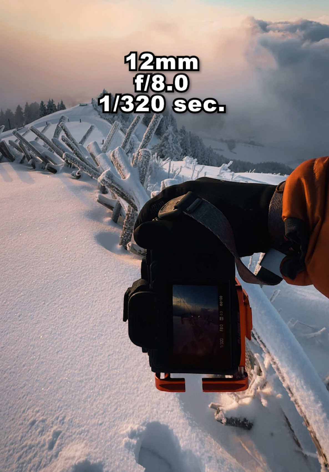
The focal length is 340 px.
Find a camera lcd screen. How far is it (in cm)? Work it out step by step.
Pixel: (200, 327)
Endpoints: (197, 285), (204, 368)
Size in pixels = sqrt((204 - 197)^2 + (368 - 285)^2) = 83 px
Real size: about 7.3 cm
Distance from the camera = focal length * real size / size in pixels = 340 * 7.3 / 83 = 29.9 cm
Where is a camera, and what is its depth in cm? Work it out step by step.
Pixel: (189, 312)
Endpoints: (171, 216), (207, 391)
Size in pixels = sqrt((207 - 171)^2 + (391 - 216)^2) = 179 px
Real size: about 15.7 cm
Distance from the camera = focal length * real size / size in pixels = 340 * 15.7 / 179 = 29.8 cm
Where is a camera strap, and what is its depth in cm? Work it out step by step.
Pixel: (217, 228)
Endpoints: (176, 197), (275, 284)
Size in pixels = sqrt((275 - 176)^2 + (284 - 197)^2) = 132 px
Real size: about 11.3 cm
Distance from the camera = focal length * real size / size in pixels = 340 * 11.3 / 132 = 29.1 cm
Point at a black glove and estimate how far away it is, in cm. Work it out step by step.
Pixel: (221, 197)
Endpoints: (136, 221), (268, 209)
Size in pixels = sqrt((268 - 136)^2 + (221 - 209)^2) = 133 px
Real size: about 12.0 cm
Distance from the camera = focal length * real size / size in pixels = 340 * 12.0 / 133 = 30.7 cm
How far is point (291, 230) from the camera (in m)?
0.27
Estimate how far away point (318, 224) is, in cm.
26.3
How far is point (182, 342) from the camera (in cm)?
30.2
